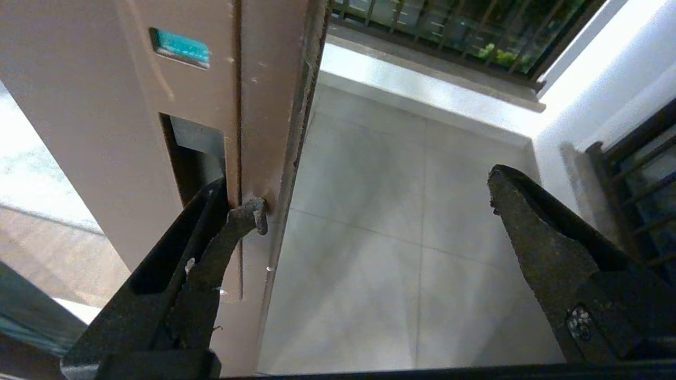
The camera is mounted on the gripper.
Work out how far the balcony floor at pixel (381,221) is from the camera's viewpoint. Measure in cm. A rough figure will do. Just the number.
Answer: 128
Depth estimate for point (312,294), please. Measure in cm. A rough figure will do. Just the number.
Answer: 111
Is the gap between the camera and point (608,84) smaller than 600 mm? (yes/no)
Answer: No
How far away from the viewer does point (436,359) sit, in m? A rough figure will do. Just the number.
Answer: 1.11
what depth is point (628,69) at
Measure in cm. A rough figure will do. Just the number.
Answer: 123
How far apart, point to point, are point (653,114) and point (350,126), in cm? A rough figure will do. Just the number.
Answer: 109
